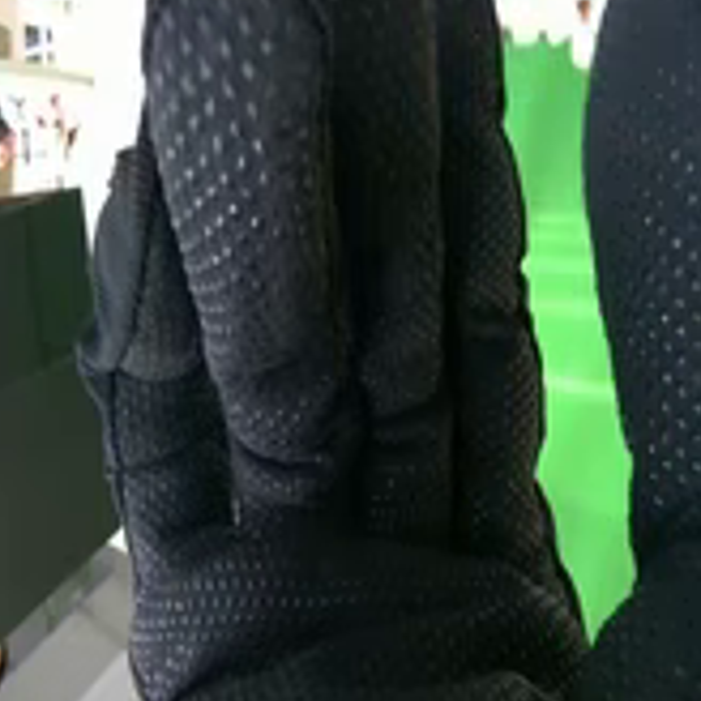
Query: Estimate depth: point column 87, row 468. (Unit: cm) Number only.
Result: 72.4
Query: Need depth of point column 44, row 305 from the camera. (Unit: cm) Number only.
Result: 65.3
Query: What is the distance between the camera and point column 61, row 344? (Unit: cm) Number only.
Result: 67.6
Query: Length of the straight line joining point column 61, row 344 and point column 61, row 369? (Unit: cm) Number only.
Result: 2.1
